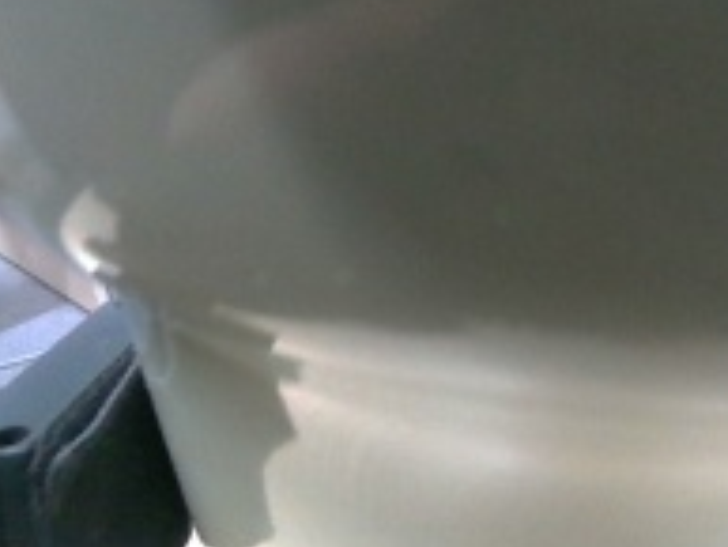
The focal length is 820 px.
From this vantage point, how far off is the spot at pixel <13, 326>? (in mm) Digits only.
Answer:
1856
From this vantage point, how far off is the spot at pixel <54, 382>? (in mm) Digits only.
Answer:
79
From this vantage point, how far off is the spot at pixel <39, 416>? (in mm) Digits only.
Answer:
74
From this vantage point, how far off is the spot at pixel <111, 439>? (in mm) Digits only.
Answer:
77
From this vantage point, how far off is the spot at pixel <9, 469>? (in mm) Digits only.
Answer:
68
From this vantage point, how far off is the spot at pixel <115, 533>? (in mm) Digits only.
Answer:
78
